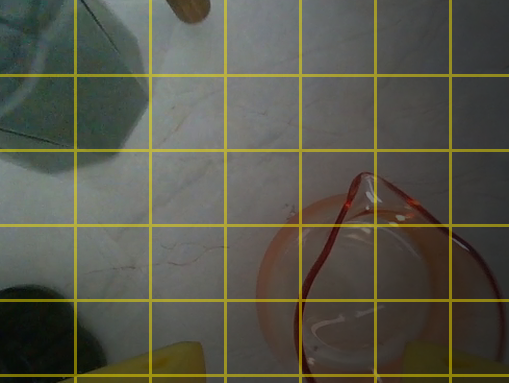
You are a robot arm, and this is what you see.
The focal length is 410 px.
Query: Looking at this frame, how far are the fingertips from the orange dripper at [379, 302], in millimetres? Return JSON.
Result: {"estimate_mm": 141}
